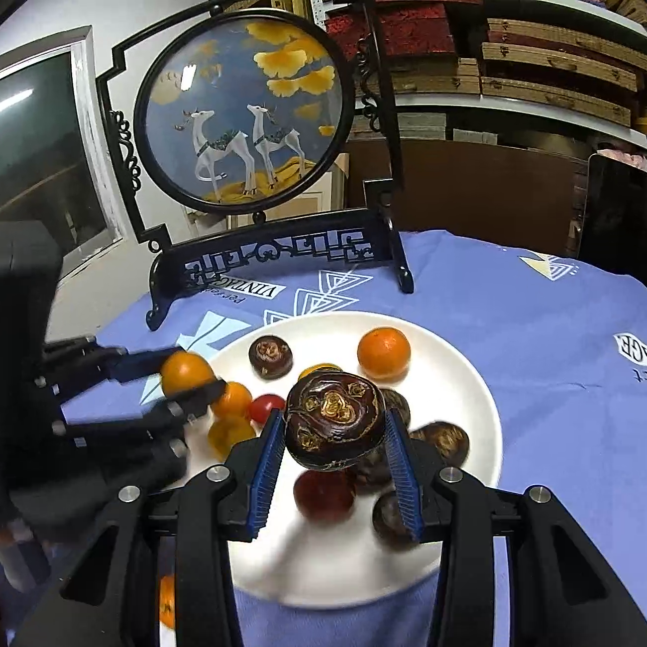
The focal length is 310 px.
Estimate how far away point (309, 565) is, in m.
0.15
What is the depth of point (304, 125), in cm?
31.4
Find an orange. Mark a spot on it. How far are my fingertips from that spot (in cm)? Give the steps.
Where the fingertips would meet: pixel (338, 423), depth ≈ 12.9 cm
Orange: pixel (384, 349), depth ≈ 24.5 cm
Ahead = object depth - fingertip depth = 24.5 - 12.9 = 11.6 cm
Right of the fingertips ≈ 3.8 cm
Down from the fingertips ≈ -2.8 cm
Straight-line distance = √(ahead² + right² + down²) = √(11.6² + 3.8² + (-2.8)²) = 12.5 cm
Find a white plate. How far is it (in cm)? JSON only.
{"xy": [299, 562], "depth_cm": 15.3}
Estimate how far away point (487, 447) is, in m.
0.18
